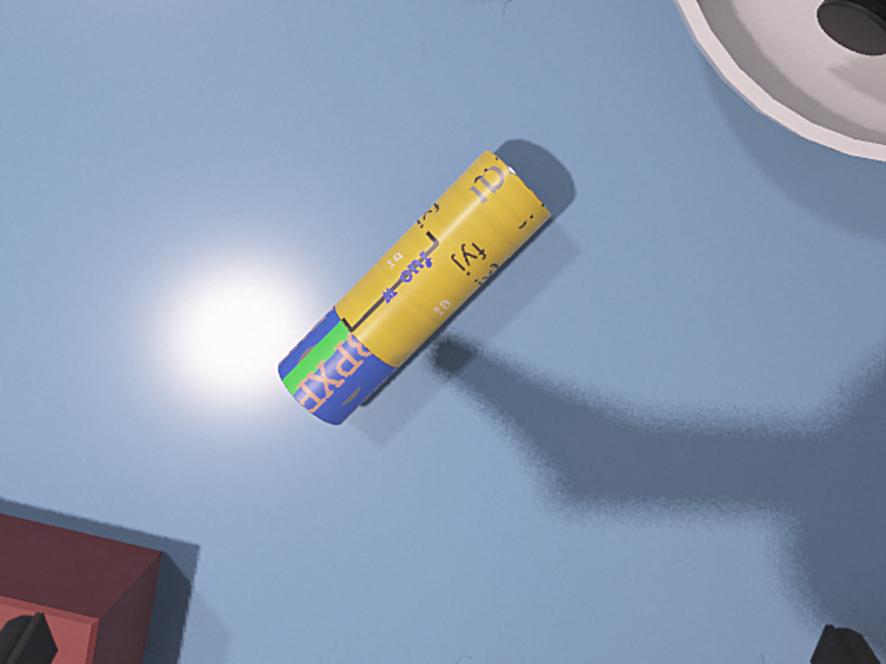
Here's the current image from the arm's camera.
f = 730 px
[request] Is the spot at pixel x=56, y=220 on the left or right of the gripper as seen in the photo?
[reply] left
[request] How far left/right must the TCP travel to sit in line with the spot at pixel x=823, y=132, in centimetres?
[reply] 7 cm to the right
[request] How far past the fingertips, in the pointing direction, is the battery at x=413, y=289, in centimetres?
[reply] about 8 cm
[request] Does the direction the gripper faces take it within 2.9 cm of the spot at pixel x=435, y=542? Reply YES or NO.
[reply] NO
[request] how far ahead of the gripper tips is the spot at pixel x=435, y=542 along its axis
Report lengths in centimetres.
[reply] about 8 cm
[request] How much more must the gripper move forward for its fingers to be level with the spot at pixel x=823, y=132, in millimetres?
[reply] about 86 mm
